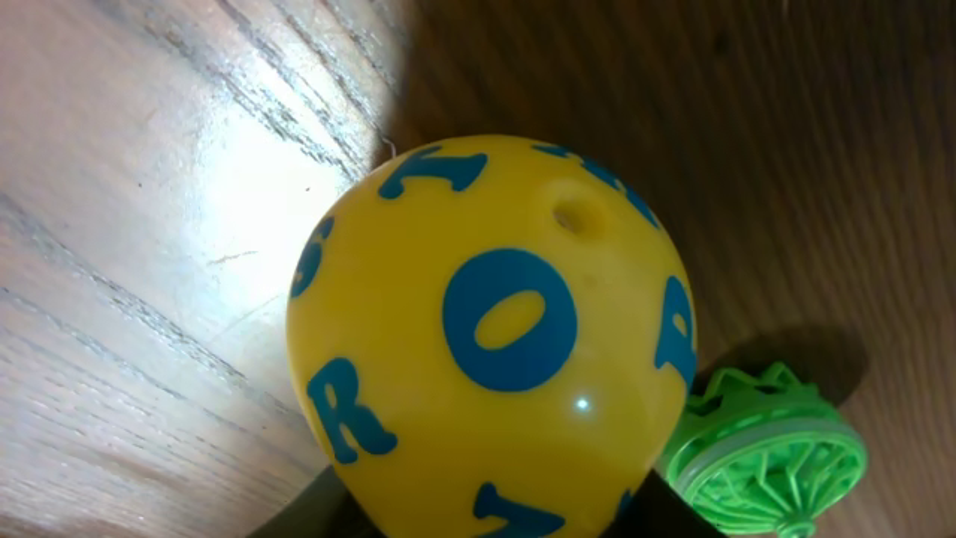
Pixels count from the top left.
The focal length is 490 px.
**Euclidean distance, fingertips → the green toy near (762, 458) in millimeters? Write numbers in words.**
Seventy-eight millimetres.

